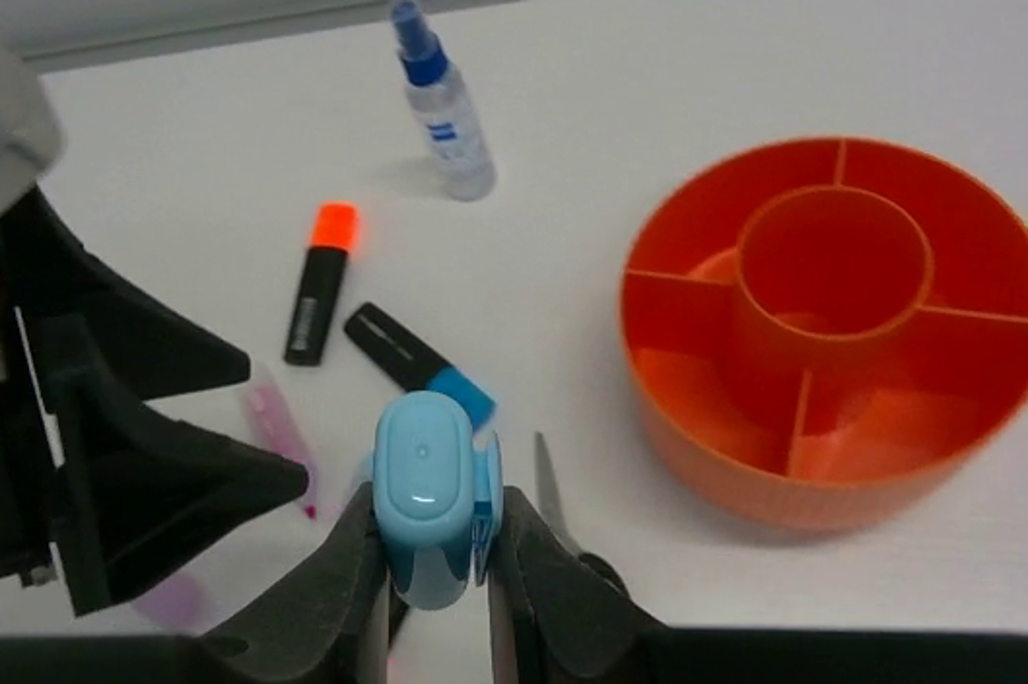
<question>Does the small blue-capped bottle at (438, 98) measure wider than 0.07 m across? Return a boolean.</question>
<answer>False</answer>
<question>between the orange-capped black marker at (335, 232) and the round orange tub which is further from camera</question>
<answer>The orange-capped black marker</answer>
